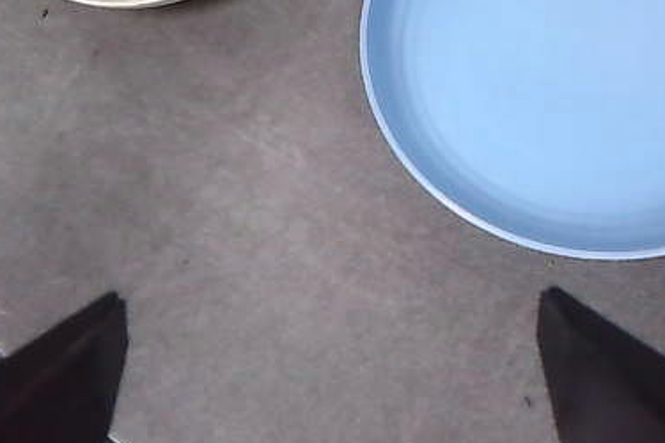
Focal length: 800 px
### How far apart are the fingertips and the blue plate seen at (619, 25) (centimeters)?
It measures 26.8 cm.

